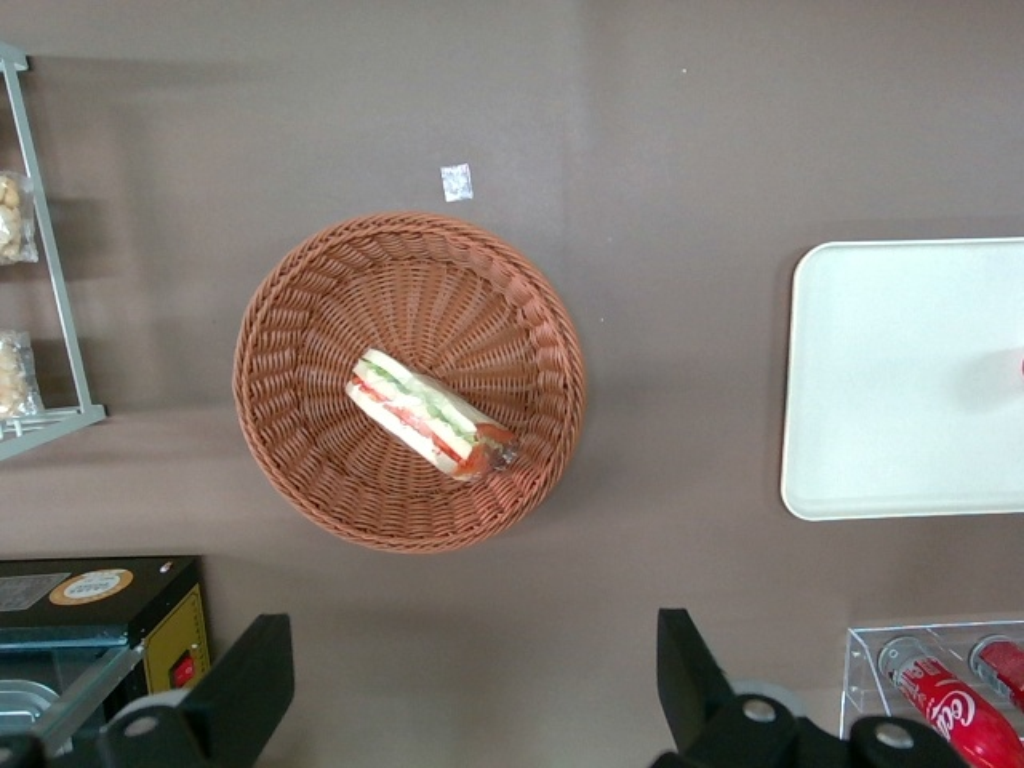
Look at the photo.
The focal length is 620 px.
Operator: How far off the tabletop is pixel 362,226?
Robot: 2.1in
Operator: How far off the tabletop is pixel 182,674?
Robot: 2.7in
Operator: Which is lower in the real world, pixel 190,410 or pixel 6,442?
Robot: pixel 190,410
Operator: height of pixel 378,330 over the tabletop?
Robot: 0.7in
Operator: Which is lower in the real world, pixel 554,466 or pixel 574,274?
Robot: pixel 574,274
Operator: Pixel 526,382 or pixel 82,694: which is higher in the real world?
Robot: pixel 82,694
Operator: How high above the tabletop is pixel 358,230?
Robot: 2.1in
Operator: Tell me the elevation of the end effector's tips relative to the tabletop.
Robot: 16.4in
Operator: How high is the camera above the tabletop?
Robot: 22.3in
